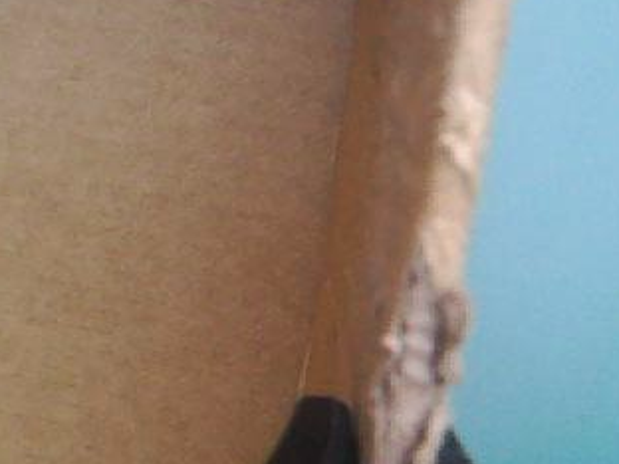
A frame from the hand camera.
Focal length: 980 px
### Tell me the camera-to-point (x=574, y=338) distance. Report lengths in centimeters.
27.2 cm

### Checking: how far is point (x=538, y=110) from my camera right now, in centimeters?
27.2 cm

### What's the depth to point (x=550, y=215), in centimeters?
27.2 cm

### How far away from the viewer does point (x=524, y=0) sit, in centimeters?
27.3 cm

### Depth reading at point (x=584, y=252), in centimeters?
27.2 cm

